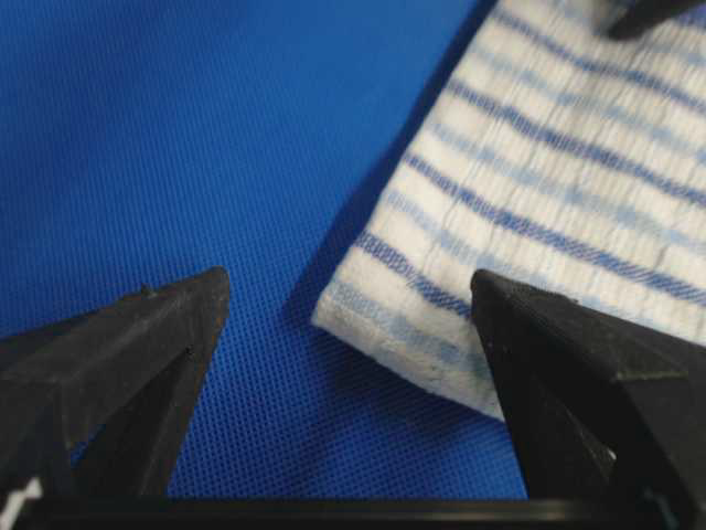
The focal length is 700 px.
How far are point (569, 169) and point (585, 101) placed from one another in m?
0.02

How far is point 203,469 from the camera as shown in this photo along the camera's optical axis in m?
0.16

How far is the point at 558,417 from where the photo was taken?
0.13 m

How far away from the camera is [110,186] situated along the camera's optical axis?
0.18 meters

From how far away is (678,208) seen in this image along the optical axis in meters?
0.17

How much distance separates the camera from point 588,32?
19.5 centimetres

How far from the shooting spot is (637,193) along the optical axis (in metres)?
0.18

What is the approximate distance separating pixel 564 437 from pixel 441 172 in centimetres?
7.7

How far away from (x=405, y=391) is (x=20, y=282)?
0.10m

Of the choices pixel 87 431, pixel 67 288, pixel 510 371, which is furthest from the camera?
pixel 67 288

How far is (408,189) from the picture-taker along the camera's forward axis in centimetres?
17.7

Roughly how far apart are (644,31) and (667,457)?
0.14 m

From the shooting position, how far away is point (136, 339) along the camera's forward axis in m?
0.11

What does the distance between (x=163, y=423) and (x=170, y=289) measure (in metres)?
0.03

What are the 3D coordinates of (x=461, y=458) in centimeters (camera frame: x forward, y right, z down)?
(15.6, 2.7, 4.4)

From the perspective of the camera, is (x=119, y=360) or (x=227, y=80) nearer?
(x=119, y=360)

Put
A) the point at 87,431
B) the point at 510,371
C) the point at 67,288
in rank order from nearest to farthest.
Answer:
the point at 87,431 < the point at 510,371 < the point at 67,288

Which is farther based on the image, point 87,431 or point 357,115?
point 357,115

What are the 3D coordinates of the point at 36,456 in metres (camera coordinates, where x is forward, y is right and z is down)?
(0.088, -0.038, 0.025)

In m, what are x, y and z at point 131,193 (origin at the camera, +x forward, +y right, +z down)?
(0.180, -0.053, -0.017)

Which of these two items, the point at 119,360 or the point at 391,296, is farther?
the point at 391,296

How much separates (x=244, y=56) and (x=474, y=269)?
0.286 ft

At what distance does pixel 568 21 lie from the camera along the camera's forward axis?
19.7cm
